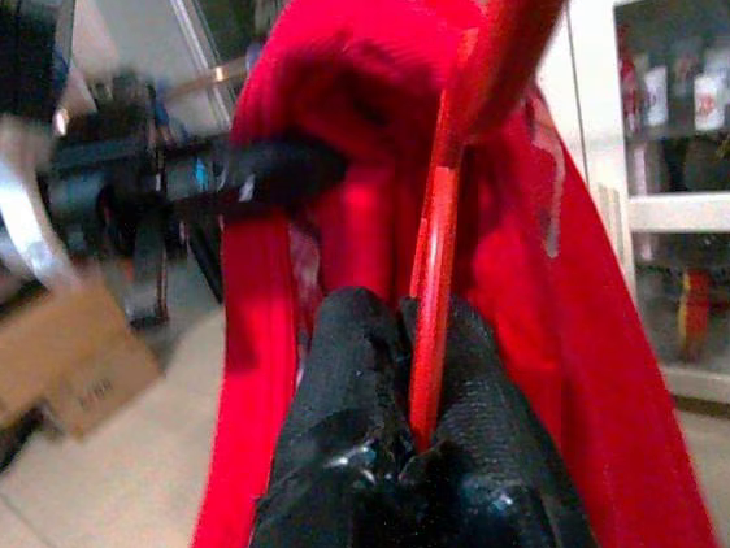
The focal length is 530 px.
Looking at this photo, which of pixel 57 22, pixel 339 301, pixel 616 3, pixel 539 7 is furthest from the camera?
pixel 616 3

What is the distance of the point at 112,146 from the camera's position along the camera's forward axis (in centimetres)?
19.1

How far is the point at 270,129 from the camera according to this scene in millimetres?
185

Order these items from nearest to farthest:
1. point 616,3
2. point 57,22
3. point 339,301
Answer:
1. point 339,301
2. point 57,22
3. point 616,3

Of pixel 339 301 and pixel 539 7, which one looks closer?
pixel 539 7

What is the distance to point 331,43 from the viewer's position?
0.458 ft

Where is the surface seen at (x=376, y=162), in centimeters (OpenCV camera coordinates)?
(0.4, -3.9, 18.4)

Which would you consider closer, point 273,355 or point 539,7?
point 539,7

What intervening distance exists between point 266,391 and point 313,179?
0.081 meters

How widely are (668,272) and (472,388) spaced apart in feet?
3.217

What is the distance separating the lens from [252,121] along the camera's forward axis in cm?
18.5

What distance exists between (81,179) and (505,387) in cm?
17.7

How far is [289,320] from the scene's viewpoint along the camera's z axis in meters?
0.198

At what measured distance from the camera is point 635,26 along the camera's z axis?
719 mm

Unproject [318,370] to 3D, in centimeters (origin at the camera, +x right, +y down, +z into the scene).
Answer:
(-0.6, 1.3, 6.8)

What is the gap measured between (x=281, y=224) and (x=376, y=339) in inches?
5.34

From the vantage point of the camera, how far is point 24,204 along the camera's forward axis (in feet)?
0.584

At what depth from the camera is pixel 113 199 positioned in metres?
0.192

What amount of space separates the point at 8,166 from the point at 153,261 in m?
0.056

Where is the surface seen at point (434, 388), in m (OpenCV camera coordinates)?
(0.008, 0.014, 0.063)

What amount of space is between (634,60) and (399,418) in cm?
86.5

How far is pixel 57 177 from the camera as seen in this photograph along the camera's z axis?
0.185 meters

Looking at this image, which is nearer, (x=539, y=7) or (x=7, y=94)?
(x=539, y=7)
